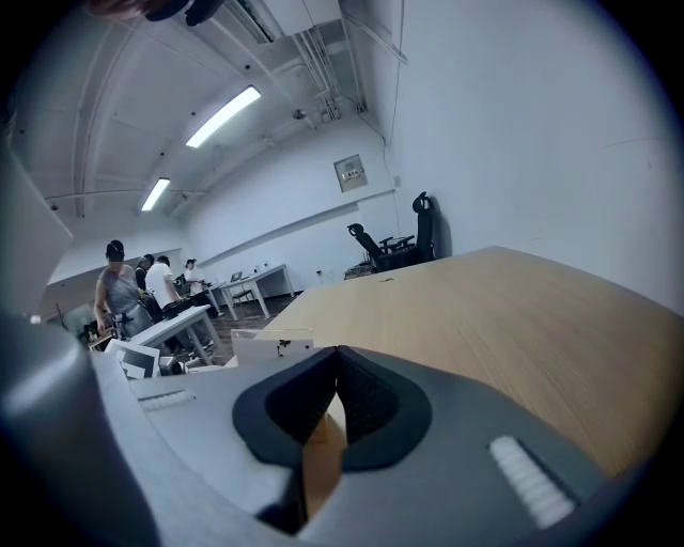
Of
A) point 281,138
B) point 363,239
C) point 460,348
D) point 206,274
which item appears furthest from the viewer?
point 206,274

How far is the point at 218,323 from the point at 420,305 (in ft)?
11.890

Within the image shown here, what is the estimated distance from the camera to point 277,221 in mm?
2829

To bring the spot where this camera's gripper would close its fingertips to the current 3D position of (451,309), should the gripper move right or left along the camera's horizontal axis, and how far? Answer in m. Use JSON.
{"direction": "right", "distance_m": 0.263}

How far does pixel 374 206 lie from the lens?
2409 mm

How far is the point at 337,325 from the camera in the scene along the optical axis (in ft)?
1.350

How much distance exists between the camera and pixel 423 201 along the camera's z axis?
3.998ft

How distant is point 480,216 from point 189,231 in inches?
218.99

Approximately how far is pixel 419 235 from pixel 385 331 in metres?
1.358

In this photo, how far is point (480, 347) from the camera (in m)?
0.192

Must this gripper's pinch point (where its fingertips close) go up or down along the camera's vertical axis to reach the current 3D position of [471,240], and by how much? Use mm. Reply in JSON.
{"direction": "up", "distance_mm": 217}

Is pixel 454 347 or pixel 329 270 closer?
pixel 454 347

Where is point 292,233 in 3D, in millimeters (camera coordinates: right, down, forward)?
(-848, -654, 2914)

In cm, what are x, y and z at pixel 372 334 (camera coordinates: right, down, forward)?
(7.5, 14.4, 32.9)

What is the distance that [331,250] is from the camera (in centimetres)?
283.8

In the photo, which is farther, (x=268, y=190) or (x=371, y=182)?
(x=268, y=190)

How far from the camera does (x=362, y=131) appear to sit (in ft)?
6.888

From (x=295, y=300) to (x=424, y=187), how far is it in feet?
4.739

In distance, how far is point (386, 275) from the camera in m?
0.680

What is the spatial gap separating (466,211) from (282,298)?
3.277m

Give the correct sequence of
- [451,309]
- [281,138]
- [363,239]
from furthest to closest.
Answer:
[281,138] > [363,239] > [451,309]

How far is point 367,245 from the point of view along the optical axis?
6.498ft

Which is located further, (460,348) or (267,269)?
(267,269)

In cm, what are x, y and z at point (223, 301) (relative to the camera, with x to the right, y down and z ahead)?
(-302.9, 89.1, 373.8)

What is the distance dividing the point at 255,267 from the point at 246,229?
0.847 m

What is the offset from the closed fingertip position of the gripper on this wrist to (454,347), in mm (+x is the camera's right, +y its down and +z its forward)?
(200, 78, 110)

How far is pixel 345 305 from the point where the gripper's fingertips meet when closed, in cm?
41.6
